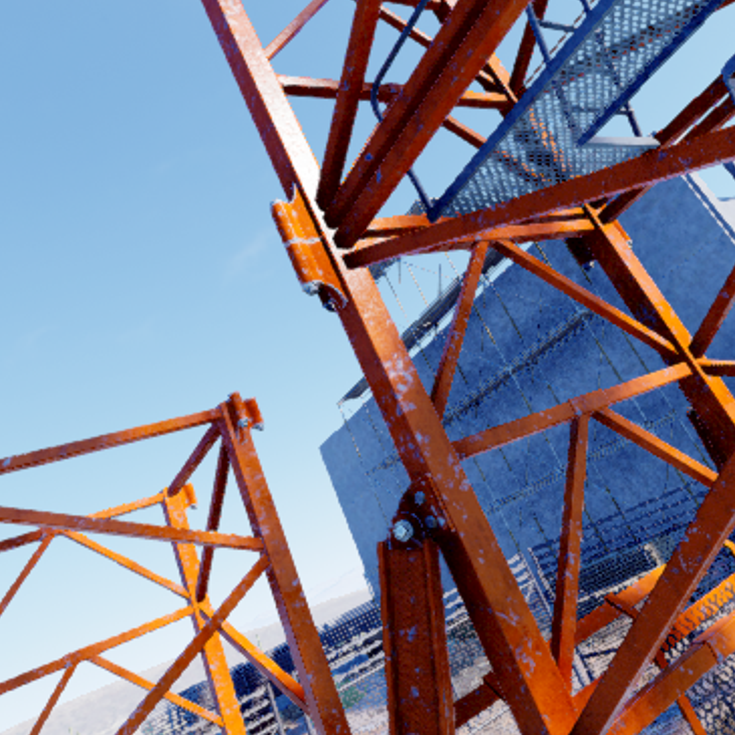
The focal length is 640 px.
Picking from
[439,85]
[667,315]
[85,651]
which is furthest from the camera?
[85,651]

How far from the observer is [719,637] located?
11.0ft

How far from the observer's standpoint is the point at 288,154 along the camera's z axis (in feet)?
11.5

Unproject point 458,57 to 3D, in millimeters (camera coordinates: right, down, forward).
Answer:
(361, -1230, 2384)

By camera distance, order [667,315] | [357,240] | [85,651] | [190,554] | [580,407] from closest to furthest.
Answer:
[357,240]
[580,407]
[667,315]
[85,651]
[190,554]

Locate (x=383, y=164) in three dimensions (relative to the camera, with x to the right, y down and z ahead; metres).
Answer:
(0.08, -0.96, 2.89)

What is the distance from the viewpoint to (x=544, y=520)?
2741 centimetres

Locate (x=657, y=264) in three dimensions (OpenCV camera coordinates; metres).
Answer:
(9.51, -3.46, 20.83)

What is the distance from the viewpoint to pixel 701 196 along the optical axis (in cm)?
1928

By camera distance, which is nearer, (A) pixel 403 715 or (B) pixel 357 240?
(A) pixel 403 715

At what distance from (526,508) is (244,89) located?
26.4 meters

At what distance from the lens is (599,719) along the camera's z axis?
2536 mm

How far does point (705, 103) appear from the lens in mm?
3835

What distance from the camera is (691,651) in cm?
329

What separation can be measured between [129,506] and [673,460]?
5614 mm

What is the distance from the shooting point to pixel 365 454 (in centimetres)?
3755

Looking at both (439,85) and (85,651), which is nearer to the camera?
(439,85)

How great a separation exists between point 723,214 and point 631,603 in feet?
59.5

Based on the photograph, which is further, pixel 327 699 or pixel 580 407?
pixel 327 699

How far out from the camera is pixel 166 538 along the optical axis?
16.7 ft

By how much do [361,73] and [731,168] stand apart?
23.1 metres

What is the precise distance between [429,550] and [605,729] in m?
0.86

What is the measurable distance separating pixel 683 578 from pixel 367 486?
3634 cm
